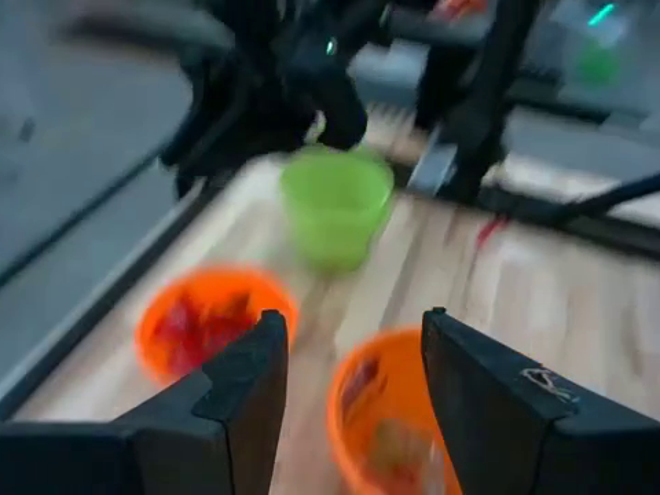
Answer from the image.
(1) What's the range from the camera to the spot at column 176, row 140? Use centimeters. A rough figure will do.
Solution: 31
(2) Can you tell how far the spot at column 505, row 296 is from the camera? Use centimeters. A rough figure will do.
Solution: 61
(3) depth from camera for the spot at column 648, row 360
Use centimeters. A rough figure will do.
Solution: 55
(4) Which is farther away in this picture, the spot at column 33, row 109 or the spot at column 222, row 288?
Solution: spot at column 33, row 109
